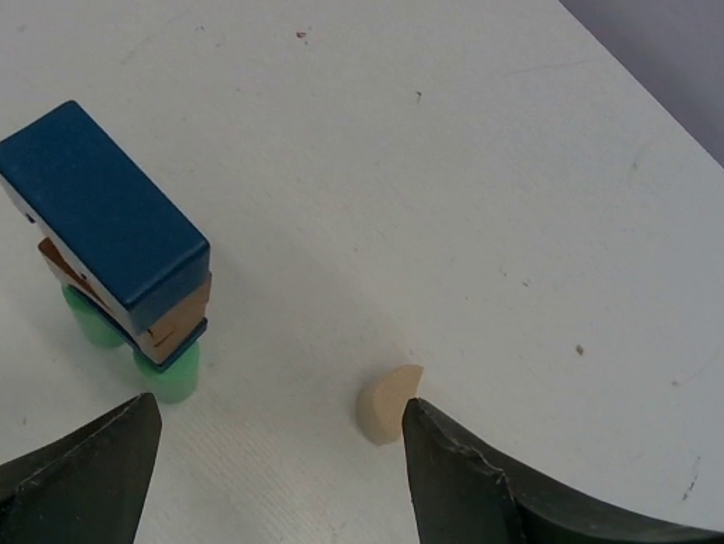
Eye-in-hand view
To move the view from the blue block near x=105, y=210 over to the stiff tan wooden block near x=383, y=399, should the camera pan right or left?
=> right
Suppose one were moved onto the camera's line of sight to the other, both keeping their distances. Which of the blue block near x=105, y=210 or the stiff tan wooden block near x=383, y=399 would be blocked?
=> the stiff tan wooden block
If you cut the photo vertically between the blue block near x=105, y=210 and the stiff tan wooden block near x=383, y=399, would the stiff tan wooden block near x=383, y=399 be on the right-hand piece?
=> yes
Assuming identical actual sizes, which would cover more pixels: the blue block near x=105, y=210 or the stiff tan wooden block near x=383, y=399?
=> the blue block
